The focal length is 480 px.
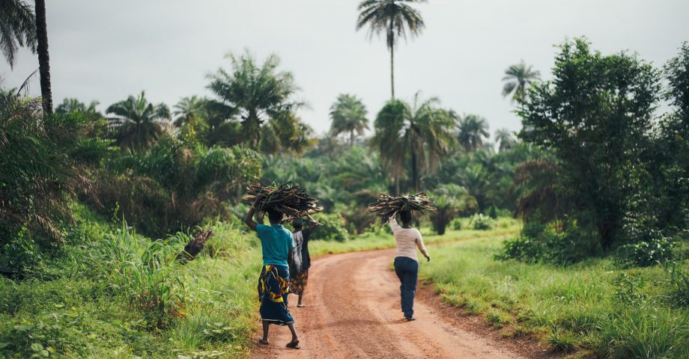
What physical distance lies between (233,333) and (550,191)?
13231 mm

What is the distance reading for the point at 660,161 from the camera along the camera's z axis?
13523mm

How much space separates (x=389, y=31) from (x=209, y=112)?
15703 millimetres

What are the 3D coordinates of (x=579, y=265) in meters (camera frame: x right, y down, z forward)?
(5.72, 2.09, 11.69)

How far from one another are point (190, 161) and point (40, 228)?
23.6ft

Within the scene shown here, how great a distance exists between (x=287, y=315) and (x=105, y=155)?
926 cm

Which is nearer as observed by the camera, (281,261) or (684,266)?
(281,261)

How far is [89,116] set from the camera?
36.6 ft

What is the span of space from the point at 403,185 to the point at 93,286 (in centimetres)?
3239

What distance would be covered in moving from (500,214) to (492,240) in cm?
1567

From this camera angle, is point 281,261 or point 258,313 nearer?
point 281,261

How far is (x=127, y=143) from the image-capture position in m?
32.3

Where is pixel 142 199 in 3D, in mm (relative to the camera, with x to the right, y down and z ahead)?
(-6056, 595, 14391)

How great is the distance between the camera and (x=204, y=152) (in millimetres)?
16406

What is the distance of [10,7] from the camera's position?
15445mm

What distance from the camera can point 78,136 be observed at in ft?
34.4

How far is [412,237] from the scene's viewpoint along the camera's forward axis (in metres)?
7.95

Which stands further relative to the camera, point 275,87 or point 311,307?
point 275,87

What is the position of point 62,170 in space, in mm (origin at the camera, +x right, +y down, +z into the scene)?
(-5282, -175, 8984)

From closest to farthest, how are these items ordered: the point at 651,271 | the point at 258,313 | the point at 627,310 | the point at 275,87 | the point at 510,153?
the point at 627,310 → the point at 258,313 → the point at 651,271 → the point at 275,87 → the point at 510,153

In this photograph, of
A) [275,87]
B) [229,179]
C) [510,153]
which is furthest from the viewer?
[510,153]

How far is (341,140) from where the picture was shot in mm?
70312

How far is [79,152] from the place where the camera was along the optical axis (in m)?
12.4
